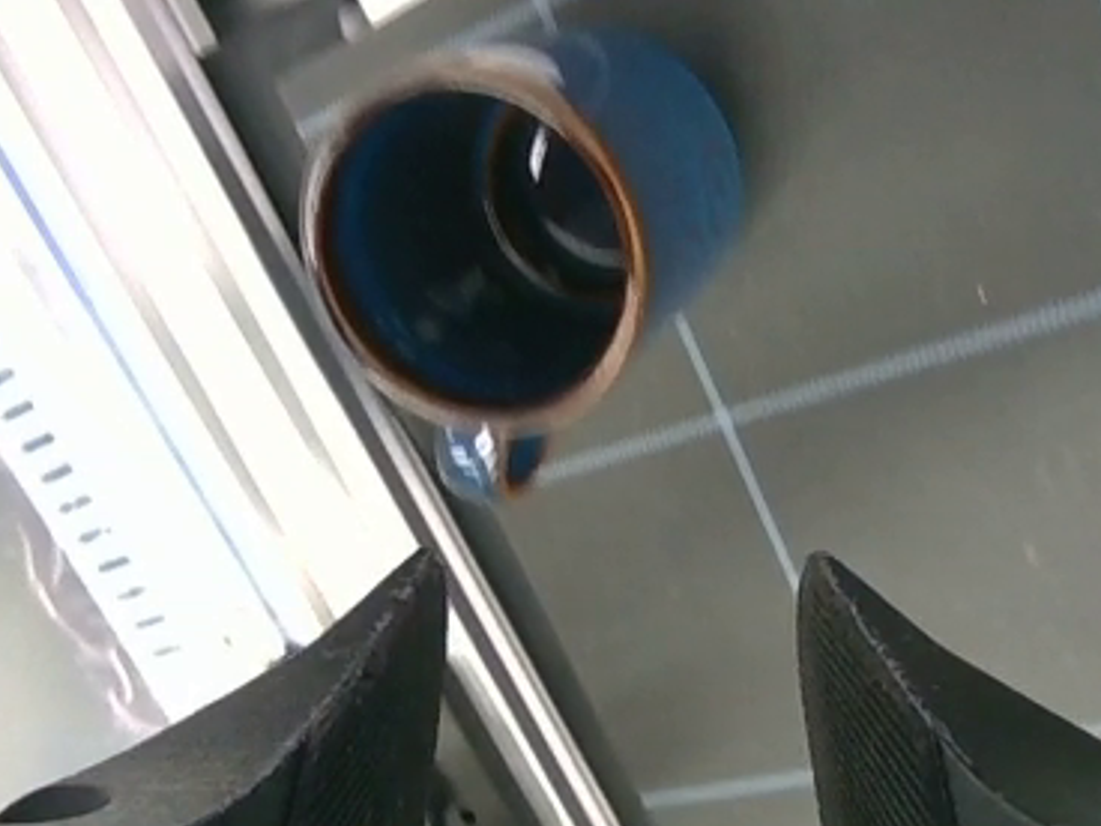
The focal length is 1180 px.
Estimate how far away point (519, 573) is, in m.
0.327
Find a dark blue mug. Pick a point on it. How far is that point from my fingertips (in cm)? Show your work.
Where the fingertips would meet: pixel (619, 590), depth ≈ 14.9 cm
Dark blue mug: pixel (519, 207), depth ≈ 26.0 cm
Ahead = object depth − fingertip depth = 26.0 − 14.9 = 11.1 cm
Right of the fingertips ≈ -2.5 cm
Down from the fingertips ≈ -7.1 cm
Distance = √(ahead² + right² + down²) = √(11.1² + (-2.5)² + (-7.1)²) = 13.4 cm
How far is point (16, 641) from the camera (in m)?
0.404
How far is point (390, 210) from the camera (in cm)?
22.1
